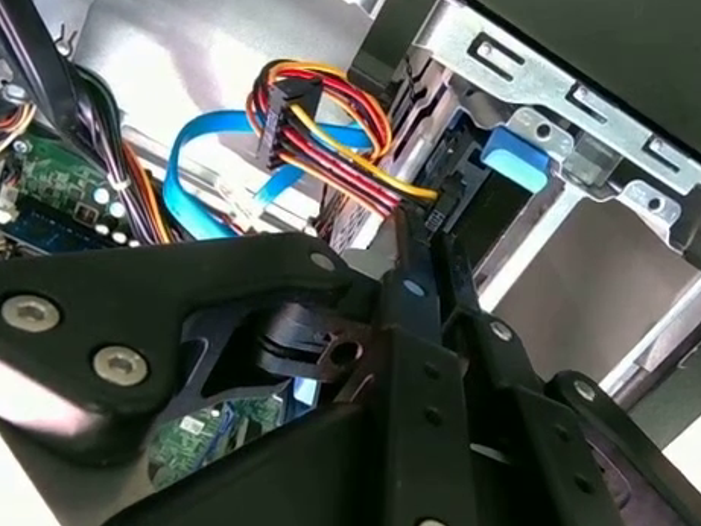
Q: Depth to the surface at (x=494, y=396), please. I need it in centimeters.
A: roughly 10.6 centimeters
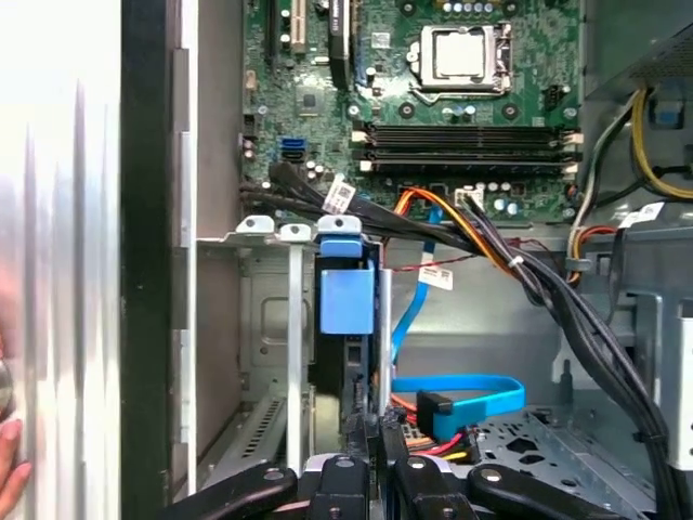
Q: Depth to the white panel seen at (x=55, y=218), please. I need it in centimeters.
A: roughly 33.8 centimeters
